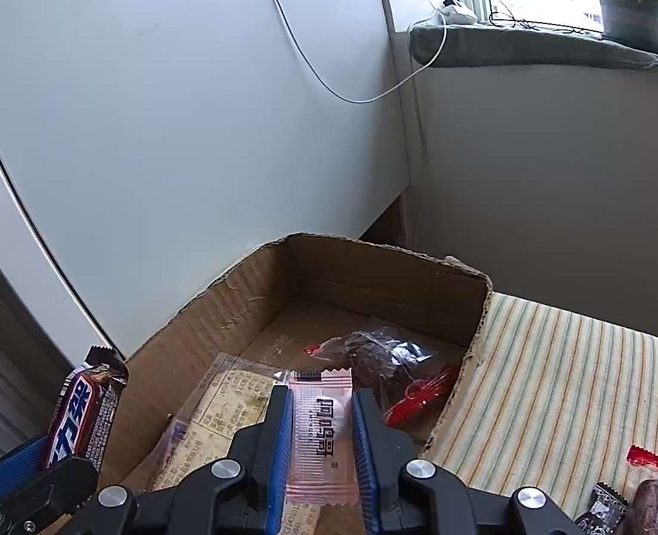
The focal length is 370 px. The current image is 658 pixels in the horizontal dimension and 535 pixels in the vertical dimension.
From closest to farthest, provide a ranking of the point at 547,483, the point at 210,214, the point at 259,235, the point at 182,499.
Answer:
the point at 182,499 < the point at 547,483 < the point at 210,214 < the point at 259,235

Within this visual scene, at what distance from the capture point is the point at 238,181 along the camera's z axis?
384 mm

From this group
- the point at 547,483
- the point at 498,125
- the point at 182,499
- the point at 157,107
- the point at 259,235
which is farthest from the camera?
the point at 498,125

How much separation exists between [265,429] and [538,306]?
241mm

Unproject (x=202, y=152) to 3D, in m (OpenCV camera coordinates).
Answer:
(-0.122, -0.115, 0.335)

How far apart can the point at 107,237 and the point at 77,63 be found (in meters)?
0.152

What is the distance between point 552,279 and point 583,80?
39.5 cm

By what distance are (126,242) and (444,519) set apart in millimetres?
311

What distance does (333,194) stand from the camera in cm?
53.5

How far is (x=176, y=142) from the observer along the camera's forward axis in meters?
0.308

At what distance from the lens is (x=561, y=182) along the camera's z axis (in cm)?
54.2

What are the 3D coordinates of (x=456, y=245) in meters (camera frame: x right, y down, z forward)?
(0.274, -0.051, 0.765)

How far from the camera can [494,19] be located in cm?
76.9

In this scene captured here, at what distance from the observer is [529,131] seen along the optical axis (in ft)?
1.750

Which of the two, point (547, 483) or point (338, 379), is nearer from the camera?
point (338, 379)

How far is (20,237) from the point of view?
19.8cm

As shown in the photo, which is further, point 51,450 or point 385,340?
point 385,340

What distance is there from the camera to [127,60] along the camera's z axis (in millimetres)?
243

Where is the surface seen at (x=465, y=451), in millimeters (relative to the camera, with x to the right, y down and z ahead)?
(78, 101, 179)

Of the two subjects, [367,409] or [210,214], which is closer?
[367,409]

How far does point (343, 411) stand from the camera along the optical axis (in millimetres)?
116

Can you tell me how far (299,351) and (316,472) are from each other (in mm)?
158

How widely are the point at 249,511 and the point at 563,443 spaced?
7.46 inches
